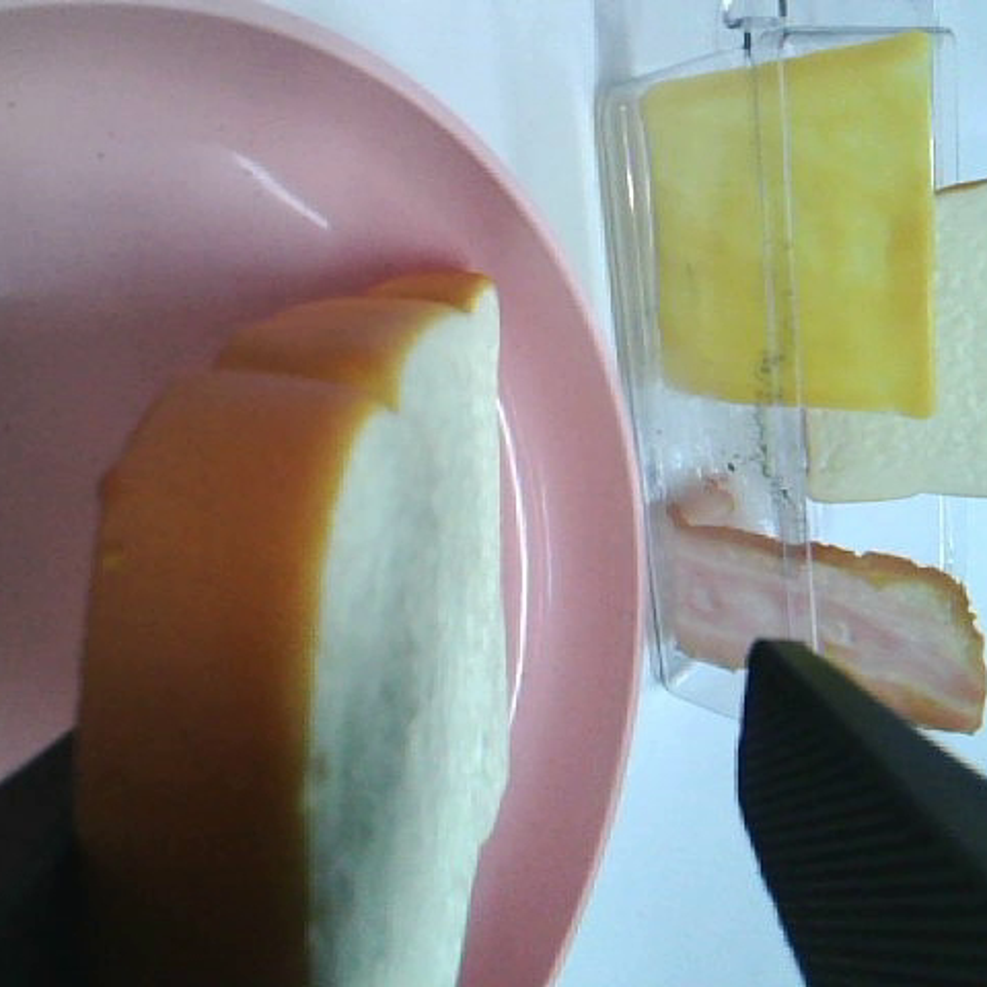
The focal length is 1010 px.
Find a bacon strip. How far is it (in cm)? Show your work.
Pixel: (897, 626)
Edges: (668, 570), (984, 663)
Size in the image = √((984 - 668)² + (663 - 570)²) = 329 px
Physical size ≈ 8.5 cm
Distance from the camera = focal length × physical size / size in the image = 1010 × 8.5 / 329 = 26.1 cm
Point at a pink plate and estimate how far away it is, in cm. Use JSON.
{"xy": [75, 186], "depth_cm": 14.8}
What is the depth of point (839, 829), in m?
0.094
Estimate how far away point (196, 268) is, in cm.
16.7
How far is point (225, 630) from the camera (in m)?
0.073
